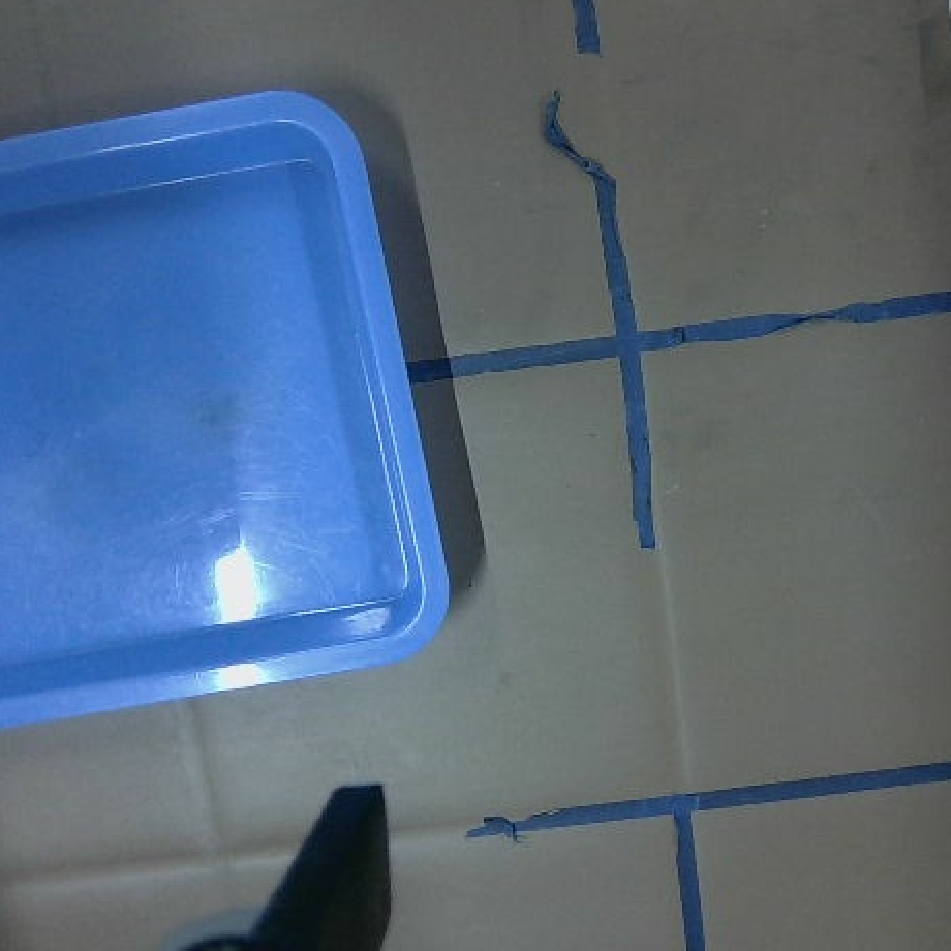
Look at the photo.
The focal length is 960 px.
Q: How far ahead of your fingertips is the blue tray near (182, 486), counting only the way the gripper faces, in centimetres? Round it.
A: approximately 32 cm
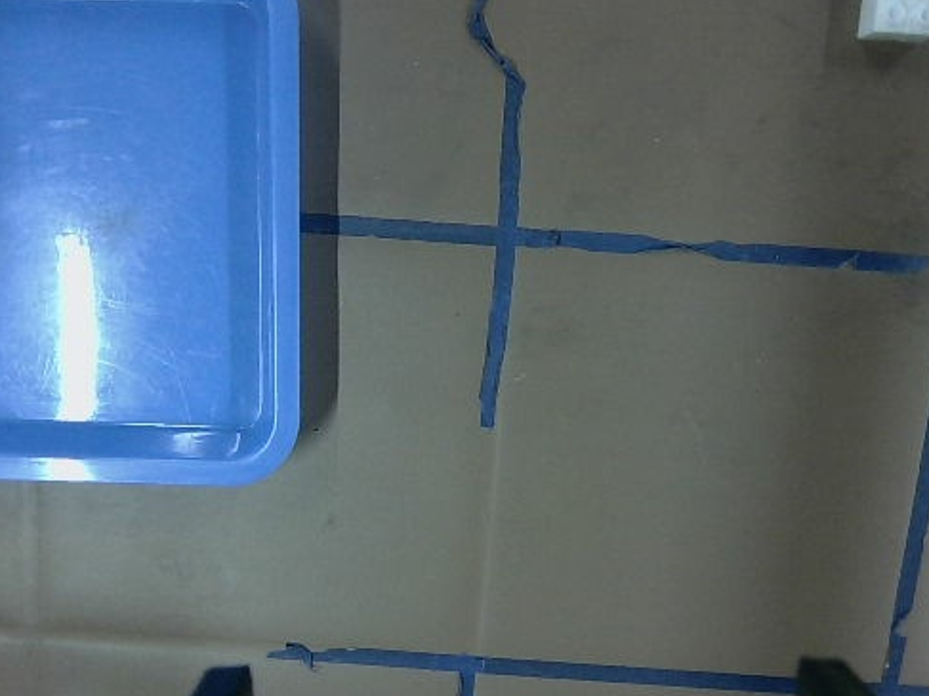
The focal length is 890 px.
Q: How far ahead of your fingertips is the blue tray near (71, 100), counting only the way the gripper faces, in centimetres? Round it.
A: approximately 31 cm
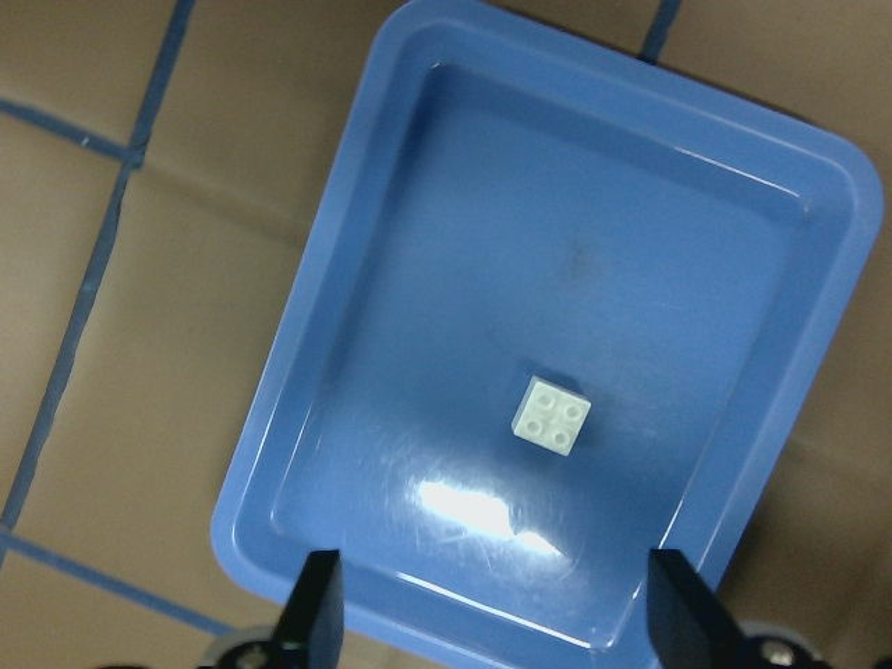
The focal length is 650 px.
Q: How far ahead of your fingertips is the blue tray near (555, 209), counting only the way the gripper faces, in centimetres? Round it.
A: approximately 22 cm
